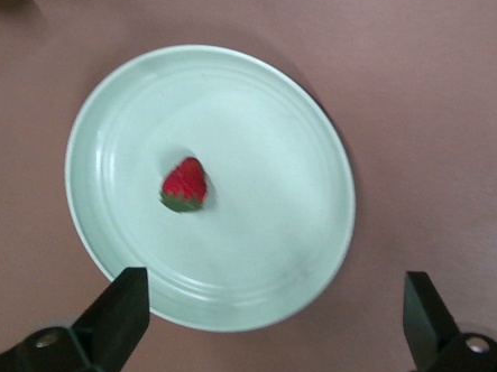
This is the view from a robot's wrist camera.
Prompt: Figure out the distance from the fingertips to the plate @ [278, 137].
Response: 14.3 centimetres.

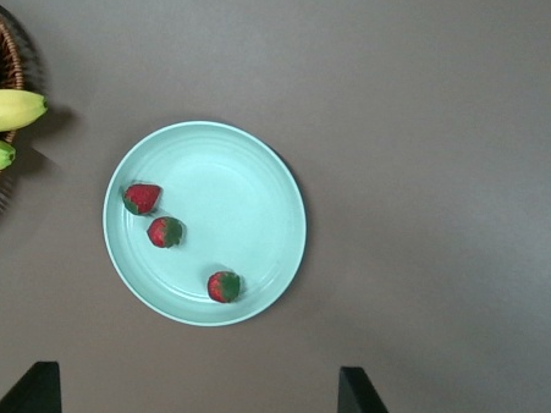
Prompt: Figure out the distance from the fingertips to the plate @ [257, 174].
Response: 31.0 centimetres.

